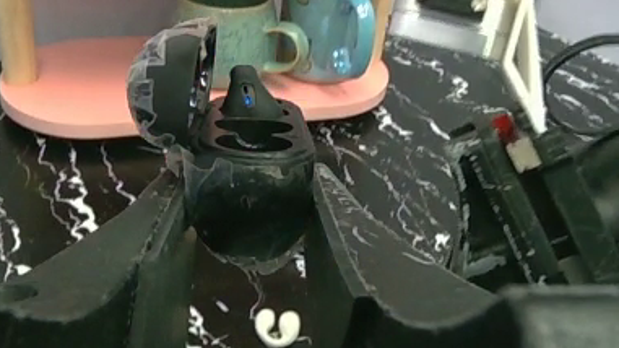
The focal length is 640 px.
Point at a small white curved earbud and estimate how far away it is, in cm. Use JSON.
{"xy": [290, 327], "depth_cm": 39.5}
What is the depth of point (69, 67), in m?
0.630
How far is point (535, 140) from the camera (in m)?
0.195
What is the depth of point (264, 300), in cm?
42.2
